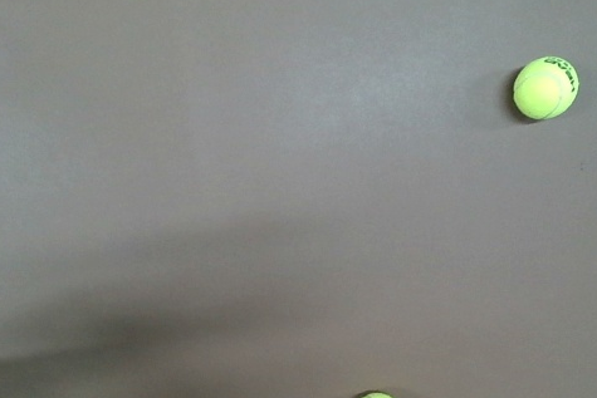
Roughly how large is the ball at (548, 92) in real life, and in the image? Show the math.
True span ≈ 6.5 cm
Opposite edges: (532, 61), (559, 114)
Apparent span = √((559 − 532)² + (114 − 61)²) = 59 px
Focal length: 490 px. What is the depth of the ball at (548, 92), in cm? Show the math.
Distance from the camera = focal length × true span / apparent span = 490 × 6.5 / 59 = 54.0 cm
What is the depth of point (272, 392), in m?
0.675
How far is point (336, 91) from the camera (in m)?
0.575
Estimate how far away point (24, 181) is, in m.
0.600
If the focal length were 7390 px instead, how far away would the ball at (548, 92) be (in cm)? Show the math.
Distance from the camera = focal length × true span / apparent span = 7390 × 6.5 / 59 = 814.2 cm
